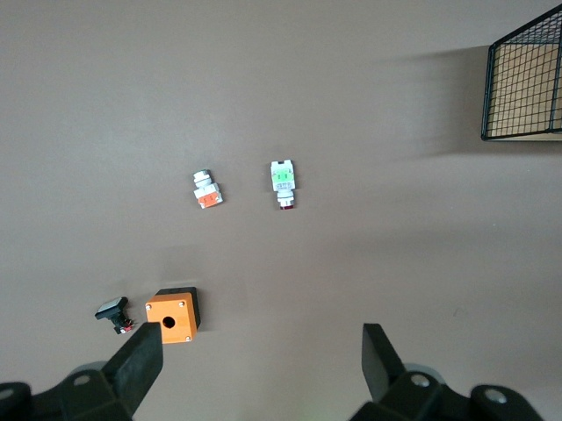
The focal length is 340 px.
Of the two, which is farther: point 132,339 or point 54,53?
point 54,53

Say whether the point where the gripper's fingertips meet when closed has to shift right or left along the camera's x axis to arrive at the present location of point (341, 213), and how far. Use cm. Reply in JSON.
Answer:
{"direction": "right", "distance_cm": 11.4}

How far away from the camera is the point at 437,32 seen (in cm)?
56.6

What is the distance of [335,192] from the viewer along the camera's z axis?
60.8cm

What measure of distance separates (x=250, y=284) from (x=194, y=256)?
11.6 centimetres

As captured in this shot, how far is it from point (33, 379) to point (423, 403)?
832 mm

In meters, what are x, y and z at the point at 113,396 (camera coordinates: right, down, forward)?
(-0.047, 0.051, 0.094)

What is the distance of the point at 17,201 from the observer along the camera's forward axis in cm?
61.4

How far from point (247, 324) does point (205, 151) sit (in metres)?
0.331

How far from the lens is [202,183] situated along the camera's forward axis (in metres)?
0.581

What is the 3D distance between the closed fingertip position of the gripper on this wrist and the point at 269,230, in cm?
45.7

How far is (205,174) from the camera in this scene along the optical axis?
0.583 metres

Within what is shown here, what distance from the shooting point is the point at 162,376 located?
0.669 m

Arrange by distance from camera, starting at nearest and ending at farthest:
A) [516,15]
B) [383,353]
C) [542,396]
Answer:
1. [383,353]
2. [516,15]
3. [542,396]

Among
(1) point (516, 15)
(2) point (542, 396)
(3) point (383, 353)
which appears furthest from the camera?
(2) point (542, 396)

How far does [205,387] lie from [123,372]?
0.633m

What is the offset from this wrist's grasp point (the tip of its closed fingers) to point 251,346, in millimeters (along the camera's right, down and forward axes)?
(-52, 193, 491)

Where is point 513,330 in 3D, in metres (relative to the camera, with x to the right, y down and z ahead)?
(0.440, 0.223, 0.646)

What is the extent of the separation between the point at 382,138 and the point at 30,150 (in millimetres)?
623

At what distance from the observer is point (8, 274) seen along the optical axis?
0.636 m

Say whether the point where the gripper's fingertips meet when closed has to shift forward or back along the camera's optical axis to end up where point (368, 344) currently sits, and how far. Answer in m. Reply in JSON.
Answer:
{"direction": "back", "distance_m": 0.024}

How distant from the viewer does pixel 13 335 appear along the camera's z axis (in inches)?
25.78

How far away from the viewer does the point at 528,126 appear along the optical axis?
49.0 cm

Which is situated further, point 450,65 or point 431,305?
point 431,305

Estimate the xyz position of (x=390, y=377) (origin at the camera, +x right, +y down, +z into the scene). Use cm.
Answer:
(3.6, 5.5, 11.4)

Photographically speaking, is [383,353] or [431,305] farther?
[431,305]

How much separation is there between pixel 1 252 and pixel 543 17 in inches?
37.34
